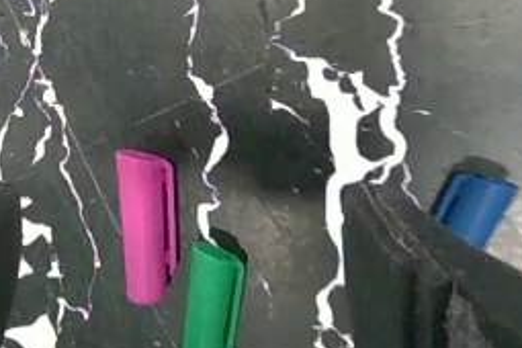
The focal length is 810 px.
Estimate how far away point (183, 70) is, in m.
0.217
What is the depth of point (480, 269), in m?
0.098
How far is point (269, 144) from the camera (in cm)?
21.6
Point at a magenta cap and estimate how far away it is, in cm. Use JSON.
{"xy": [146, 222], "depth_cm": 21.6}
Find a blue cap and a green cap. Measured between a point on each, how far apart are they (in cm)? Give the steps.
Blue cap: at (469, 201), depth ≈ 20.1 cm
Green cap: at (211, 318), depth ≈ 21.6 cm
Difference in the image plane ≈ 7.3 cm
Depth difference = 21.6 - 20.1 = 1.5 cm
Straight-line distance = √(difference in the image plane² + depth difference²) = √(7.3² + 1.5²) = 7.5 cm
